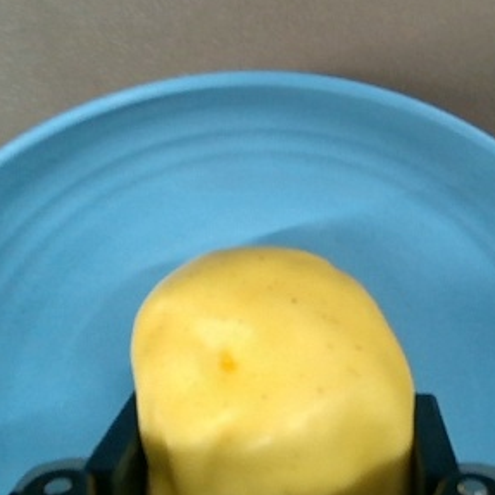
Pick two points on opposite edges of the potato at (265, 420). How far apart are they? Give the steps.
Real size ≈ 5.6 cm
Edge pixels: (138, 420), (413, 420)
Size in the image = 413 - 138 = 275 px
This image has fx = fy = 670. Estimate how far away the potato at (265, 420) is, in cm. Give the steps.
Depth = focal length * real size / size in the image = 670 * 5.6 / 275 = 13.6 cm
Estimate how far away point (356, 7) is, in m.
0.164
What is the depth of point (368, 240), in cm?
17.1
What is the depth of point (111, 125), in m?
0.149
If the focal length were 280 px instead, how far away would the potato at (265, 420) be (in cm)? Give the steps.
Depth = focal length * real size / size in the image = 280 * 5.6 / 275 = 5.7 cm
